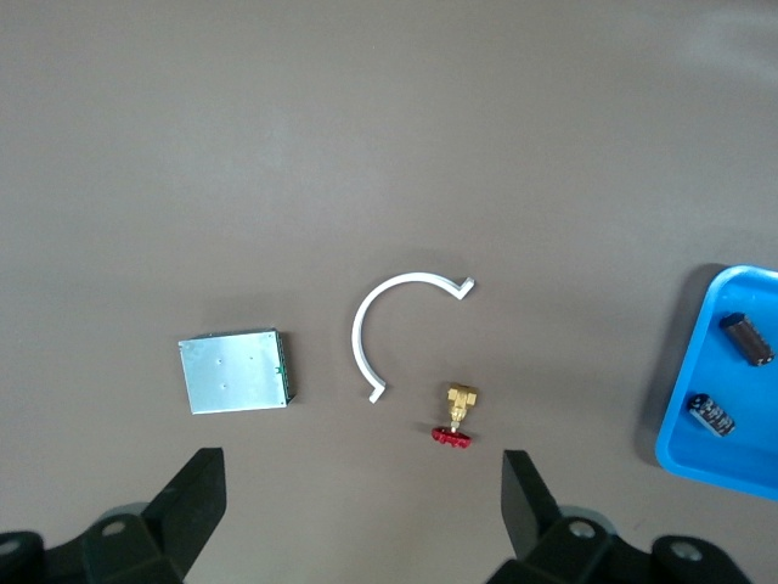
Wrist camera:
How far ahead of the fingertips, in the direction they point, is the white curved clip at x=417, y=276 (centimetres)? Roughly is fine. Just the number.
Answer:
43
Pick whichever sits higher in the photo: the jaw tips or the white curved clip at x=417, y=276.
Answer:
The white curved clip at x=417, y=276.
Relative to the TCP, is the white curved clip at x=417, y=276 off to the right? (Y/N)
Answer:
Y.
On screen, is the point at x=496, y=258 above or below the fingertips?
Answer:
Above.
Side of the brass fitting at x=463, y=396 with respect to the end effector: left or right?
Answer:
right
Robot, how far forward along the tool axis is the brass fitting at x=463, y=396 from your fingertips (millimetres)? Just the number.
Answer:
413
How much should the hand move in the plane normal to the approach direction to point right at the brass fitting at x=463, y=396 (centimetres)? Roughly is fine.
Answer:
right by 10 and down by 10
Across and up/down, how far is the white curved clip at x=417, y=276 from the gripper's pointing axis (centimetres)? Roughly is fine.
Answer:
right by 4 and up by 5
